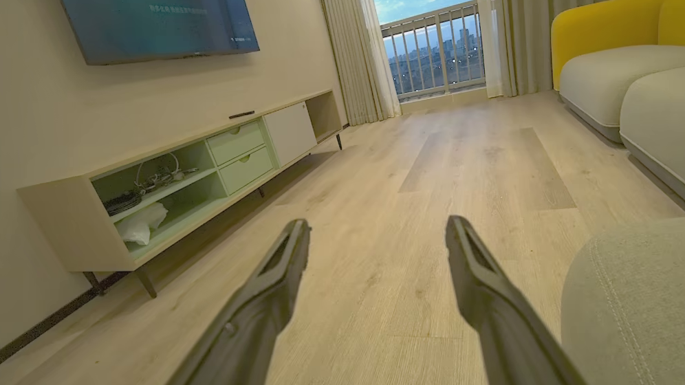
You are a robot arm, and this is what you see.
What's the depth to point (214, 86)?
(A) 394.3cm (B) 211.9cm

(B) 211.9cm

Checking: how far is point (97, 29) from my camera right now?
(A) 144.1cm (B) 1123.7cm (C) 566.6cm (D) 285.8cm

(A) 144.1cm

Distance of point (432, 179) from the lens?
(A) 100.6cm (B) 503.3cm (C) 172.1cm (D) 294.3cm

(C) 172.1cm

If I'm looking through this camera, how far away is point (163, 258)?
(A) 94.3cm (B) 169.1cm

(B) 169.1cm

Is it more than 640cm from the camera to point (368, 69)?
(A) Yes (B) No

(B) No

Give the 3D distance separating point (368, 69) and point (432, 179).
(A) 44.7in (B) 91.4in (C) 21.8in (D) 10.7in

(B) 91.4in

